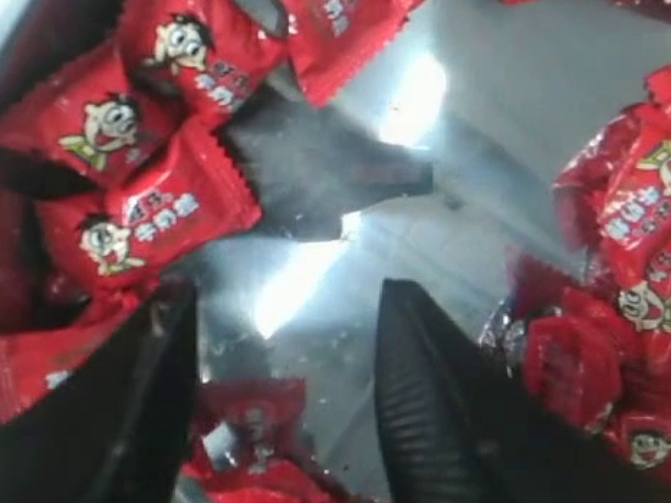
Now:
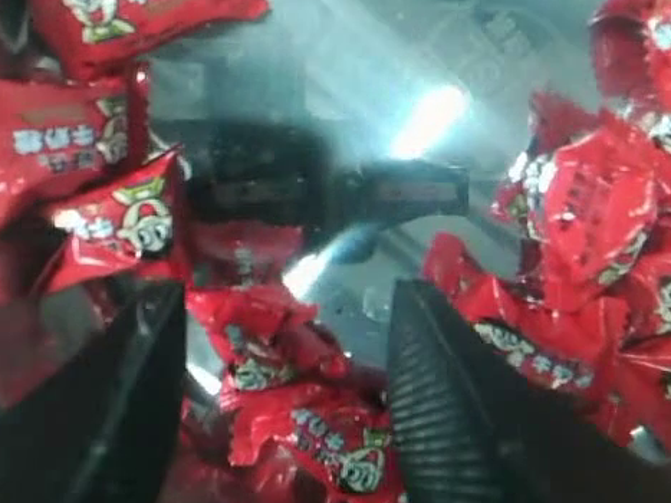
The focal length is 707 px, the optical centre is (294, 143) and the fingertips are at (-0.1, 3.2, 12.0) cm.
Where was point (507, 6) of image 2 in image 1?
[480, 189]
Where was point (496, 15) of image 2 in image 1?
[471, 198]
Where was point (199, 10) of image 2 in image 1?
[200, 233]
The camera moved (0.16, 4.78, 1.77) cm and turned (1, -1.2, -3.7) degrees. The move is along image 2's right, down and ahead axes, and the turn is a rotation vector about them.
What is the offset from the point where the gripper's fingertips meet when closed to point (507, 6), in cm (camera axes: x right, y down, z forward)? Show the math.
In image 1: (480, 189)
Lens distortion: small
Without the rotation = (480, 189) rotated by (-1, 1.2, 3.7) degrees = (492, 214)
Shift in y = 214 − 6 = 208 px
Pixels from centre = 214 − 143 = 71 px
Depth = (focal length × move down − pixels from centre × move ahead) ÷ shift = (707 × 4.78 − 71 × 1.77) ÷ 208 = (3379.46 − 125.67) ÷ 208 = 3253.79 ÷ 208 = 15.6 cm
Right of the camera = (x − centre x) × depth ÷ focal length = (507 − 294) × 15.6 ÷ 707 = 4.7 cm
Down from the camera = (y − centre y) × depth ÷ focal length = (6 − 143) × 15.6 ÷ 707 = -3.0 cm
From the fingertips = (right, down, depth) − fingertips = (4.7, -3.0, 15.6) − (-0.1, 3.2, 12.0) = (4.8, -6.2, 3.6) cm
Would closing now pinch that exact spot? no
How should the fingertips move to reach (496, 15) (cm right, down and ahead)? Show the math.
In image 1: (471, 198)
Lens distortion: small
Without the rotation = (471, 198) rotated by (-1, 1.2, 3.7) degrees = (483, 223)
Shift in y = 223 − 15 = 208 px
Pixels from centre = 223 − 143 = 80 px
Depth = (focal length × move down − pixels from centre × move ahead) ÷ shift = (707 × 4.78 − 80 × 1.77) ÷ 208 = (3379.46 − 141.6) ÷ 208 = 3237.86 ÷ 208 = 15.6 cm
Right of the camera = (x − centre x) × depth ÷ focal length = (496 − 294) × 15.6 ÷ 707 = 4.5 cm
Down from the camera = (y − centre y) × depth ÷ focal length = (15 − 143) × 15.6 ÷ 707 = -2.8 cm
From the fingertips = (right, down, depth) − fingertips = (4.5, -2.8, 15.6) − (-0.1, 3.2, 12.0) = (4.6, -6.0, 3.6) cm
Would closing now pinch that exact spot? no
